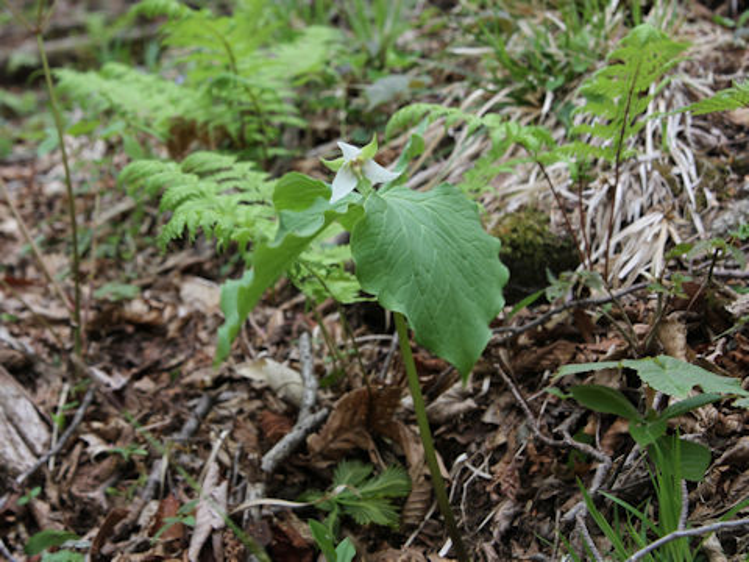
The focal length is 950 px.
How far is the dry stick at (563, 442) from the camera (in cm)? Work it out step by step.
Endpoints: (498, 363), (568, 522)
True size ≈ 14.2 cm
Size in pixels = √((568 - 498)² + (522 - 363)²) = 174 px
Distance from the camera = focal length × true size / size in pixels = 950 × 14.2 / 174 = 77.5 cm
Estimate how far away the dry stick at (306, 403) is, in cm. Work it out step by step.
Endpoints: (309, 335), (266, 474)
True size ≈ 14.3 cm
Size in pixels = √((309 - 266)² + (474 - 335)²) = 145 px
Distance from the camera = focal length × true size / size in pixels = 950 × 14.3 / 145 = 93.7 cm
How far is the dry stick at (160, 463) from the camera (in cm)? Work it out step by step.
Endpoints: (208, 394), (117, 538)
True size ≈ 17.7 cm
Size in pixels = √((208 - 117)² + (538 - 394)²) = 170 px
Distance from the camera = focal length × true size / size in pixels = 950 × 17.7 / 170 = 98.9 cm
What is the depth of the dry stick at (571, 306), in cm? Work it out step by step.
Endpoints: (491, 339), (649, 281)
True size ≈ 15.5 cm
Size in pixels = √((649 - 491)² + (339 - 281)²) = 168 px
Distance from the camera = focal length × true size / size in pixels = 950 × 15.5 / 168 = 87.6 cm
